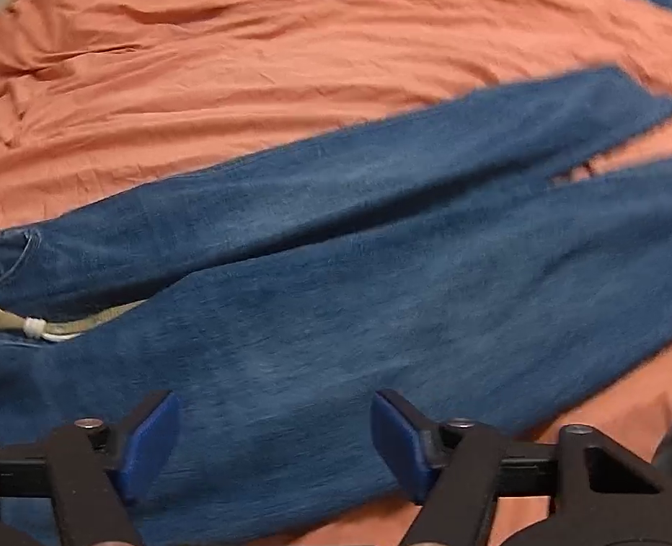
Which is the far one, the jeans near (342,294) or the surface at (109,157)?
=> surface at (109,157)
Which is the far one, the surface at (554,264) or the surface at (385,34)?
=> surface at (385,34)
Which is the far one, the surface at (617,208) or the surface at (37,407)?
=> surface at (617,208)
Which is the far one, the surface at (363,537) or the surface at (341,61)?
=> surface at (341,61)
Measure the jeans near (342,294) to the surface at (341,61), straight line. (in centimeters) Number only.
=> 52
